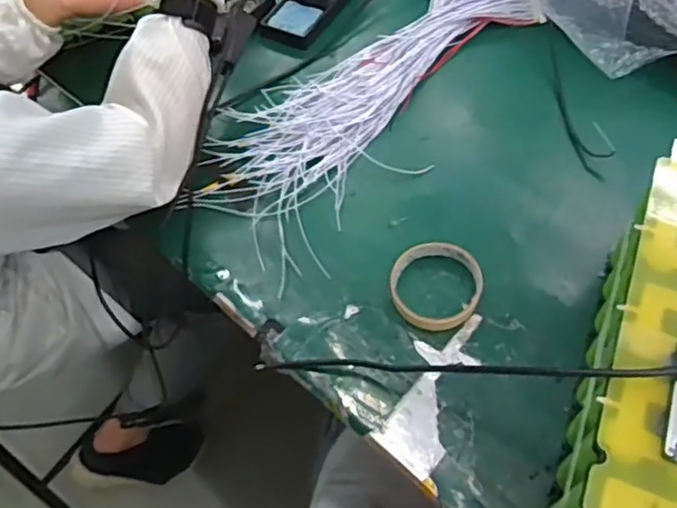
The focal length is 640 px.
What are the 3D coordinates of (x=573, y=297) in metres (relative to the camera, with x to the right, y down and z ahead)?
(0.216, 0.039, 0.587)

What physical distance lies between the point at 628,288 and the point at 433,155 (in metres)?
0.285

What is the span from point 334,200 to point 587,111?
0.966ft

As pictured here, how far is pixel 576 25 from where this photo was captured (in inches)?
25.54

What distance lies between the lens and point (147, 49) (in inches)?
23.84

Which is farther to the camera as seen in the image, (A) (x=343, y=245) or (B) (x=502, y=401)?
(A) (x=343, y=245)

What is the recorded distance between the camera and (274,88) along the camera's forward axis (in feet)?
2.332

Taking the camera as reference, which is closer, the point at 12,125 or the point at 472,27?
the point at 12,125

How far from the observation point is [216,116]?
0.704m

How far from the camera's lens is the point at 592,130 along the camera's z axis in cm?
66.0

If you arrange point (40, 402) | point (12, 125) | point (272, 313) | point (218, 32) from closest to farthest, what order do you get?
point (12, 125) < point (272, 313) < point (218, 32) < point (40, 402)

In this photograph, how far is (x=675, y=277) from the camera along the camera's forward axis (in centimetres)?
44.3

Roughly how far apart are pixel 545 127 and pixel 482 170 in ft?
0.307

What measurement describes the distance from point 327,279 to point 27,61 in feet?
1.334

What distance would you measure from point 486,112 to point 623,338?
14.22 inches

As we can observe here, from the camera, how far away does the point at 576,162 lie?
66.6cm

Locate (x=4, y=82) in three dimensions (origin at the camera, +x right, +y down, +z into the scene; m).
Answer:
(-0.359, -0.186, 0.702)

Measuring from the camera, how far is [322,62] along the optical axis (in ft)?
2.428

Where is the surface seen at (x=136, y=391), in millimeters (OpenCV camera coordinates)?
(-333, 224, 1107)

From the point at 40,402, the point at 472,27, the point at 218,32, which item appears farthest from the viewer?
the point at 40,402

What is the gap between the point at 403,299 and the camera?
0.608 m

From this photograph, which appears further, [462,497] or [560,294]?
[560,294]

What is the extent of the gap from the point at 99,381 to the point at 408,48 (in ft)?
3.059
